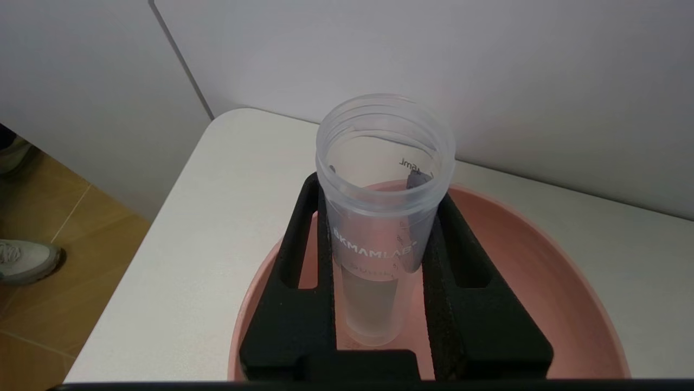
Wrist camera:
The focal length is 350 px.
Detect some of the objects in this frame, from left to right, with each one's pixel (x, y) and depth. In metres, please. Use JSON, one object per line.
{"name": "white shoe", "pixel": [21, 262], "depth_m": 0.918}
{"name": "pink plate", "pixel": [584, 341], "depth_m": 0.142}

